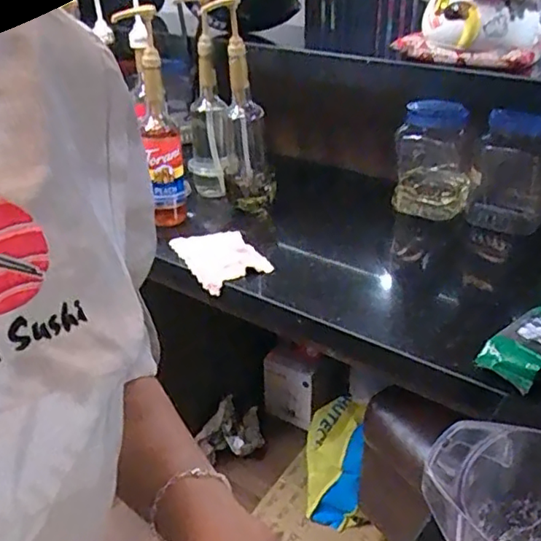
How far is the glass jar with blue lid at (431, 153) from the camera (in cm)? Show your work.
Opposite edges: (436, 99), (428, 221)
Actual size ≈ 24.3 cm
Apparent size = sqrt((436 - 428)^2 + (221 - 99)^2) = 122 px
Focal length ≈ 570 px
Depth = focal length * actual size / apparent size = 570 * 24.3 / 122 = 113.5 cm
